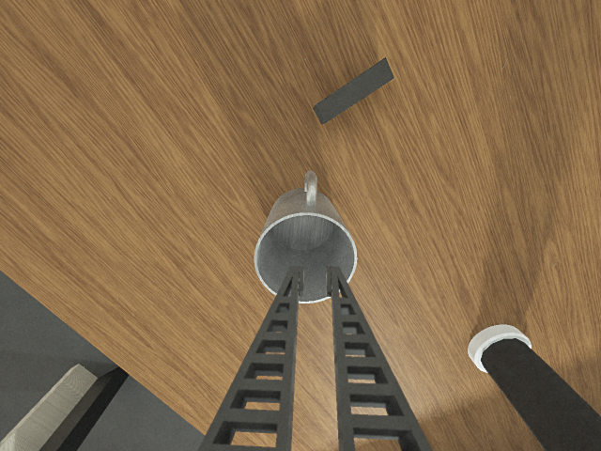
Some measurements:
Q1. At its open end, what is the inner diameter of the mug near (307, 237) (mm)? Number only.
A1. 90

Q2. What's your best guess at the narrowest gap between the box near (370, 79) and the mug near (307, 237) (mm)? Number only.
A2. 48

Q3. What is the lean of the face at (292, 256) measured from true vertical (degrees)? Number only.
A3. 2

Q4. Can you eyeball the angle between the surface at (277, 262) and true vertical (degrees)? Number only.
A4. 1

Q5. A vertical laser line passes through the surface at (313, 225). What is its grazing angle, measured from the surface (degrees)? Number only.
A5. 90

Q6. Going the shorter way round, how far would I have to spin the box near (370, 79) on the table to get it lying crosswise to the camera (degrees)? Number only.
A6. 32

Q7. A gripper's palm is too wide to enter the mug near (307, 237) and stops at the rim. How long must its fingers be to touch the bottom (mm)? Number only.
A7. 106

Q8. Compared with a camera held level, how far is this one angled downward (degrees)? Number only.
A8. 69

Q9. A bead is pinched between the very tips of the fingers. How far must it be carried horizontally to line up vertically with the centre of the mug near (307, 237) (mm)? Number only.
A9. 41

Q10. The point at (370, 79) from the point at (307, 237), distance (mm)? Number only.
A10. 192

